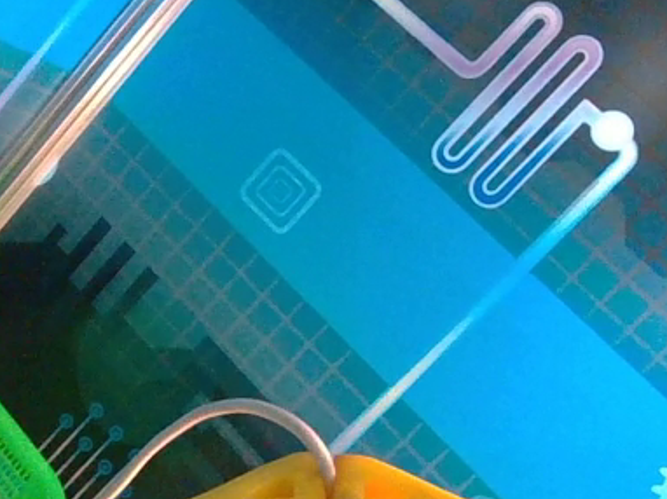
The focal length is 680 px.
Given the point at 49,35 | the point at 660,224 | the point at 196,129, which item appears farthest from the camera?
the point at 196,129

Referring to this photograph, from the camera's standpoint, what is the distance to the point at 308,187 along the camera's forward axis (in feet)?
2.462

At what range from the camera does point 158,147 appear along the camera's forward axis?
2.600 ft

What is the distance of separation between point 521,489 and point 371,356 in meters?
0.203

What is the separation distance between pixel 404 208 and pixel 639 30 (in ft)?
0.955

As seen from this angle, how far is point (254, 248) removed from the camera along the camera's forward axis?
2.509ft

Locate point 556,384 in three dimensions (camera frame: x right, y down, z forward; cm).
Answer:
(22.5, 13.6, 69.0)

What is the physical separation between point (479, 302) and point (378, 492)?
645 mm

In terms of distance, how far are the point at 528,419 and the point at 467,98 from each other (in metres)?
0.337

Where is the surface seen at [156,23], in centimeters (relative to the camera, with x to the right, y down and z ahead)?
(-20.4, -26.0, 77.3)

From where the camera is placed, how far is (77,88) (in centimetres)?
78.1

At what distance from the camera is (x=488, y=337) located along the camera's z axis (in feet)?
2.316

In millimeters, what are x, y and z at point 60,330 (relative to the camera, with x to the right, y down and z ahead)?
(-333, 99, 819)

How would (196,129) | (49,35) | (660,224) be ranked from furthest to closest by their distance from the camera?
(196,129) → (49,35) → (660,224)

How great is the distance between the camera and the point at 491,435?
2.311ft

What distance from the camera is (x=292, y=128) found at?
75.5 cm

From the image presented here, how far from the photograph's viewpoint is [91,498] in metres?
0.803

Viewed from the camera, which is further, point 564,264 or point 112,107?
point 112,107

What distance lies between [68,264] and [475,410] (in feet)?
1.653

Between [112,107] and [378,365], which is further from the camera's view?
[112,107]

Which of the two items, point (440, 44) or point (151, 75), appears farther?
point (151, 75)

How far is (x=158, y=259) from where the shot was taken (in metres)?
0.791

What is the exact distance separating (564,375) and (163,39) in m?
0.581
